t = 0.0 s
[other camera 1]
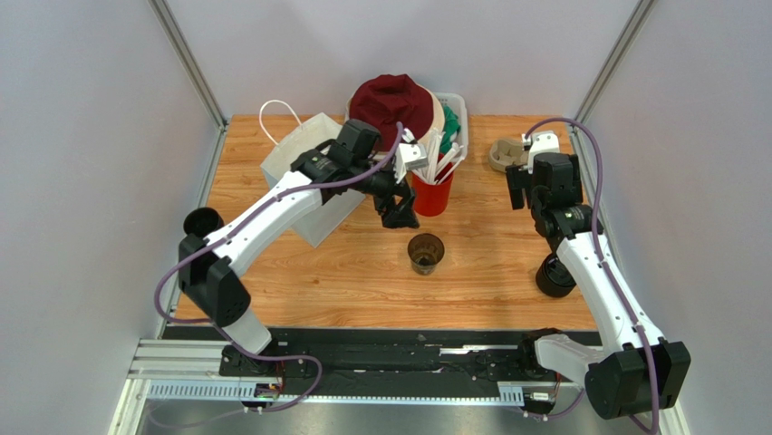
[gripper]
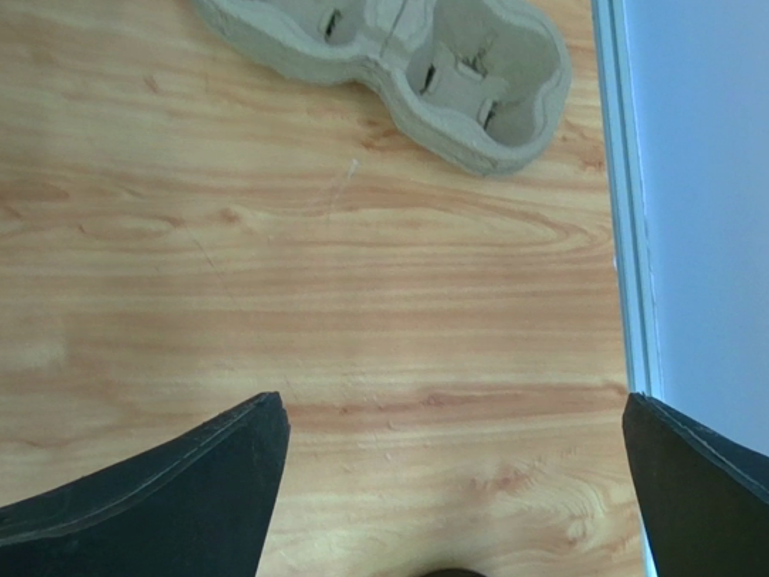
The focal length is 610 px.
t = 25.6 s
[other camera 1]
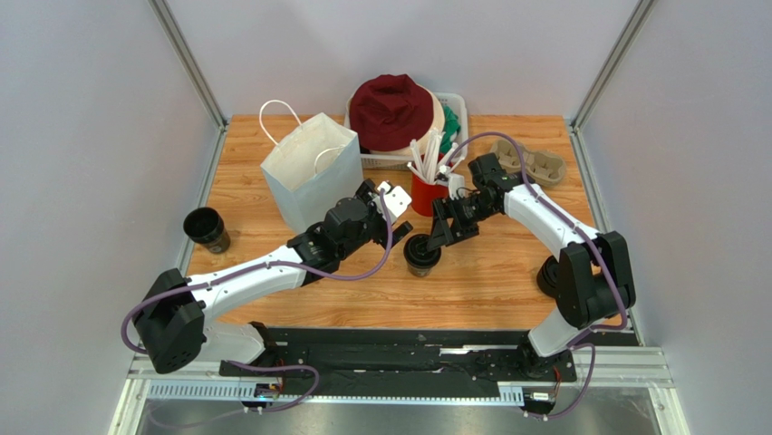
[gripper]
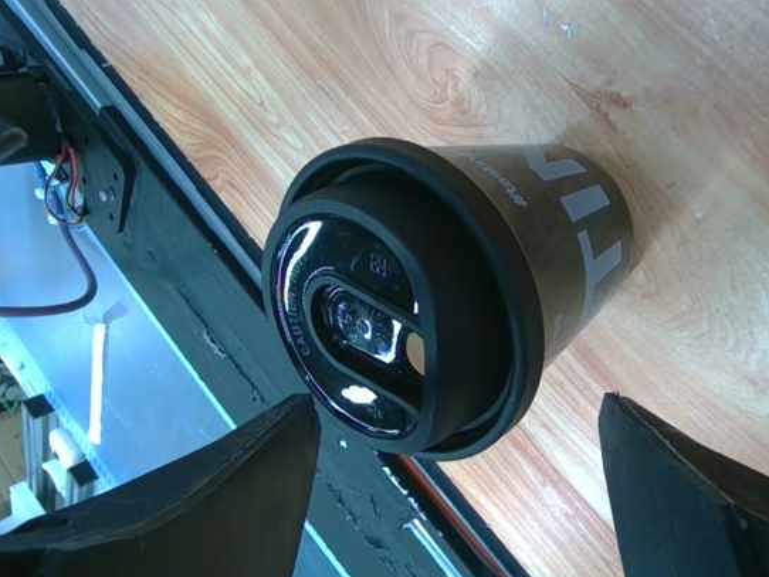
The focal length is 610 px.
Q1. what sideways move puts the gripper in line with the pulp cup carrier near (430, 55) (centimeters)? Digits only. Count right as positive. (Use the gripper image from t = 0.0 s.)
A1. -1.7

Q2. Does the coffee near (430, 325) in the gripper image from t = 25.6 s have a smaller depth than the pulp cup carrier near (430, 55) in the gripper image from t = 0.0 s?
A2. yes

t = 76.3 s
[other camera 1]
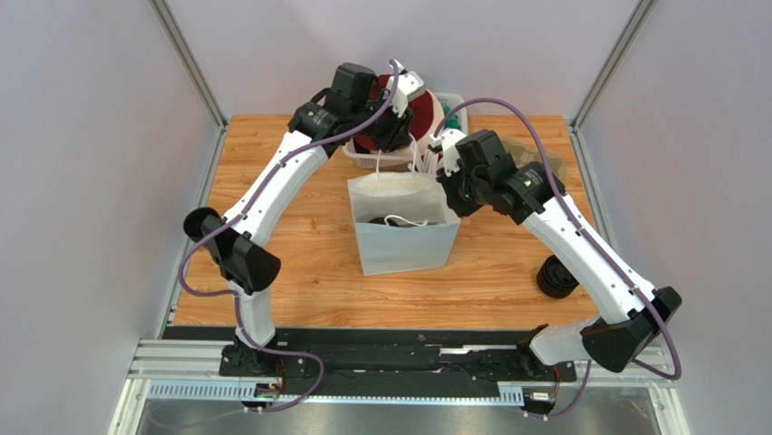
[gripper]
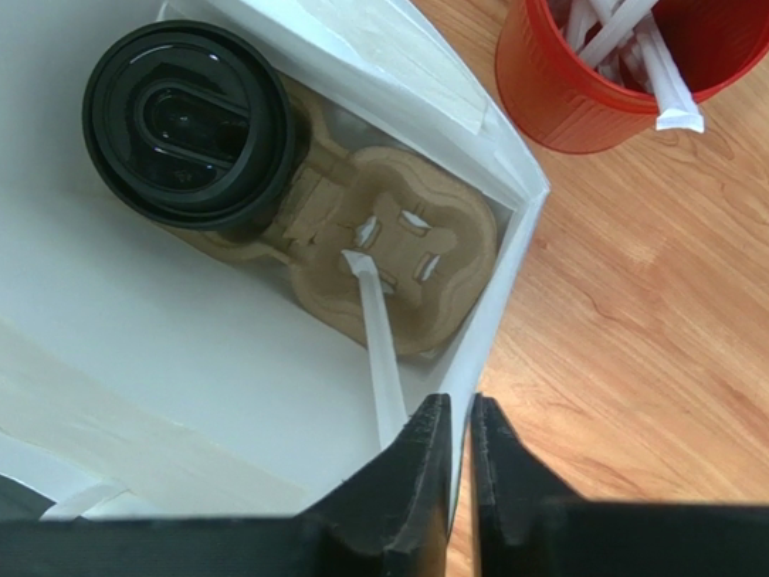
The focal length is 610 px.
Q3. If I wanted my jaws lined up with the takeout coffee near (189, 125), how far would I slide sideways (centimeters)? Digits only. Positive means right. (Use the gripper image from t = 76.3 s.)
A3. -10.7

